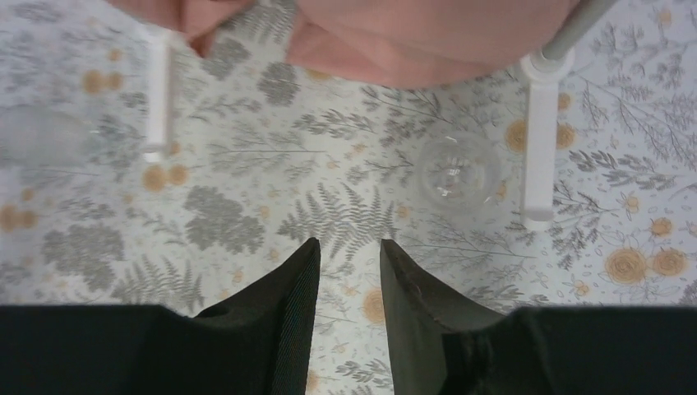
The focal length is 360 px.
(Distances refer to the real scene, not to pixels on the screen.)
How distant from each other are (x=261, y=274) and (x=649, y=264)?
0.459 metres

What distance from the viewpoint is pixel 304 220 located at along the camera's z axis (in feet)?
1.529

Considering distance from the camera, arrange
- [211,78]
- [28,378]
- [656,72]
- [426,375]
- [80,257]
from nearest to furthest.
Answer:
[28,378], [426,375], [656,72], [211,78], [80,257]

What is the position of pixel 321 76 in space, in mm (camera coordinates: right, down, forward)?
(-39, -162, 460)

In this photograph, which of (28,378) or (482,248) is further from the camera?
(482,248)

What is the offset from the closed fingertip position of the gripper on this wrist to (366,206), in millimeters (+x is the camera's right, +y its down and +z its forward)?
(19, -11, 300)

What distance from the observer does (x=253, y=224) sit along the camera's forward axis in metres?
0.481

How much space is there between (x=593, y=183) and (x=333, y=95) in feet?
1.063

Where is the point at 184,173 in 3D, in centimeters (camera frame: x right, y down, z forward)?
(-23.7, -4.0, 50.1)

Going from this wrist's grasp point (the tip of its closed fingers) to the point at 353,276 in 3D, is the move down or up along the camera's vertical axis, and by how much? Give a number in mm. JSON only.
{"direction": "down", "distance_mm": 77}

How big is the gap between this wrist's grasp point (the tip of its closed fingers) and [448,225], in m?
0.303

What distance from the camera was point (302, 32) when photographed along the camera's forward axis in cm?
45.1

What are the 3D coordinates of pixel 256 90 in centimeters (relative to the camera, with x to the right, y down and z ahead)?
(-12.9, -14.9, 47.8)

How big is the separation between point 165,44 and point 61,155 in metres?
0.197

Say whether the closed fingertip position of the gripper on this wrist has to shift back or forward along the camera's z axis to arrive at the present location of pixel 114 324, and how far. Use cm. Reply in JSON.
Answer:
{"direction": "back", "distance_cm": 11.6}

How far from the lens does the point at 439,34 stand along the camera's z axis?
0.864ft

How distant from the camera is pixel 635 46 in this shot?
0.387 meters

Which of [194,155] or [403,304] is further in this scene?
[194,155]

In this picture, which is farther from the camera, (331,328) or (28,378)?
(331,328)

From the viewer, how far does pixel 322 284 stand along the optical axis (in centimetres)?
46.2

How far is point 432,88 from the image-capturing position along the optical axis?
432mm

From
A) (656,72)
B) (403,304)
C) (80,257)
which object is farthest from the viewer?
(80,257)

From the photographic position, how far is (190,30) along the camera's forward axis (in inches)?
17.85

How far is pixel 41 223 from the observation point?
0.554 meters

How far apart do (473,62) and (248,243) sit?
351mm

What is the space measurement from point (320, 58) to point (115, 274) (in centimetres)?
43.5

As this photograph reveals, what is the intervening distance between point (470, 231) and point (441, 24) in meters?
0.250
